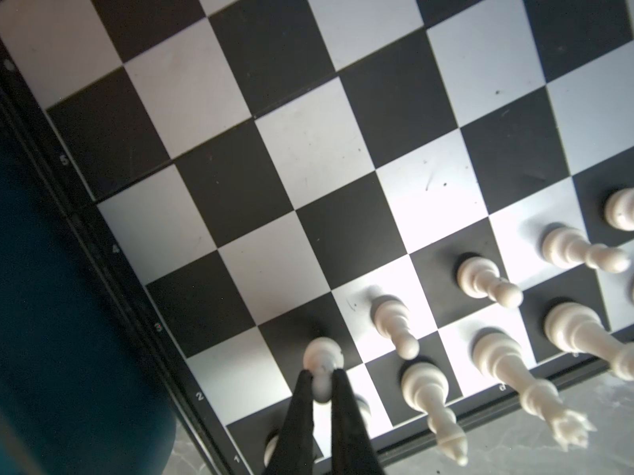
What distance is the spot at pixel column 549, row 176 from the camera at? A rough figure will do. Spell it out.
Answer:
Ten centimetres.
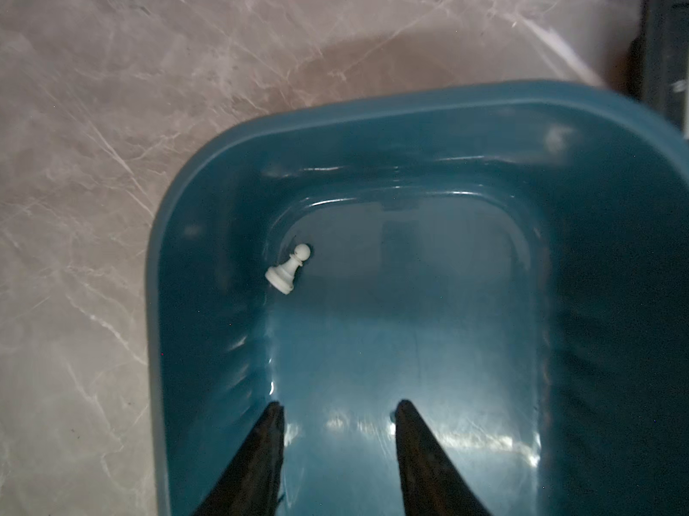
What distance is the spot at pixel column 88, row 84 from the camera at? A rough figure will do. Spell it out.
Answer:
Seventeen centimetres.
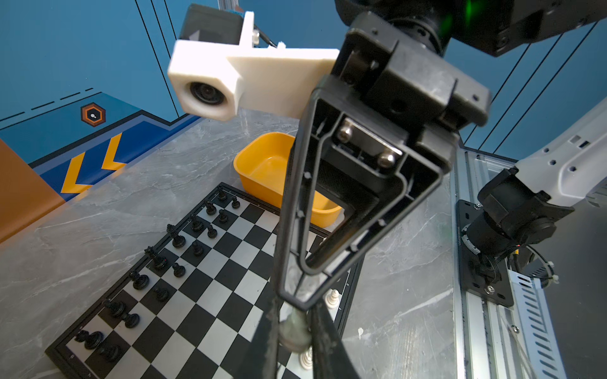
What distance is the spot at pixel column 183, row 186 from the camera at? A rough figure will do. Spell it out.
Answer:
Forty-eight centimetres.
